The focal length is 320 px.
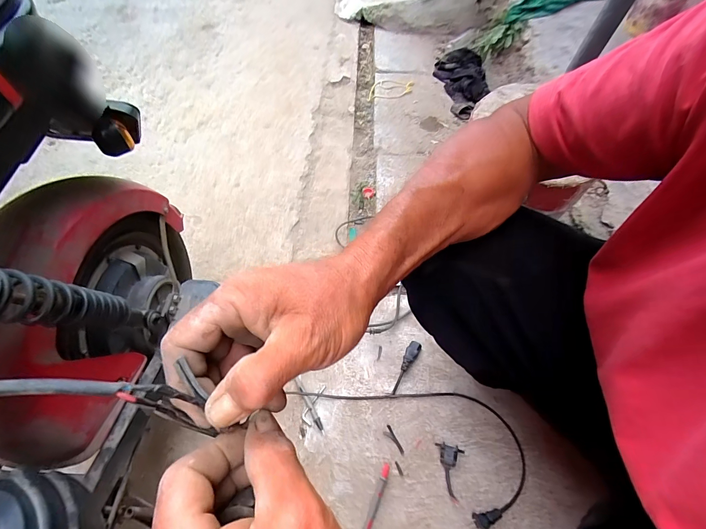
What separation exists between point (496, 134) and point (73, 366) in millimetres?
500

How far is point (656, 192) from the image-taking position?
221 millimetres

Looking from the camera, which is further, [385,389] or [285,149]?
[285,149]

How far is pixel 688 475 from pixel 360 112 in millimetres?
1323

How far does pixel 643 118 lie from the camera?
20.6 cm

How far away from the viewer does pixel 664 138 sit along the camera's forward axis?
8.23 inches

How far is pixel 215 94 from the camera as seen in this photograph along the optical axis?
1264mm

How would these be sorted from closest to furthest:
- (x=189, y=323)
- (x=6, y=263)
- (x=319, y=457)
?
1. (x=189, y=323)
2. (x=6, y=263)
3. (x=319, y=457)

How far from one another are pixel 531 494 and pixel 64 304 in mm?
665

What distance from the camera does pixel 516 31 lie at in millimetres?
1401

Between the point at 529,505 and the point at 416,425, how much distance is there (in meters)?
0.20

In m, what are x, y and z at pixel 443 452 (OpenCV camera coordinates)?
(0.149, 0.308, 0.528)

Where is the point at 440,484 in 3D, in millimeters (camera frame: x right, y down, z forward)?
(142, 356, 522)

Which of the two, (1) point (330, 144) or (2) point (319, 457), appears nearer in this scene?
(2) point (319, 457)

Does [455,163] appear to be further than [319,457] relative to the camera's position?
No

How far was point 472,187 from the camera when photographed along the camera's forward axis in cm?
26.2

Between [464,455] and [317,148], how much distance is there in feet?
3.21

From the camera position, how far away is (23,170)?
0.96m

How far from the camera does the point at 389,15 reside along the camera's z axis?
1.70 meters

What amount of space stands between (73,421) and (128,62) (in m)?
1.60

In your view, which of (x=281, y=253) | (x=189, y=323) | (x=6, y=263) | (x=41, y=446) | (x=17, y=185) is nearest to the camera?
(x=189, y=323)

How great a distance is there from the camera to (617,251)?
0.924 feet

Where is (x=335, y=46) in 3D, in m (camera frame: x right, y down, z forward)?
(-0.084, -1.033, 1.530)
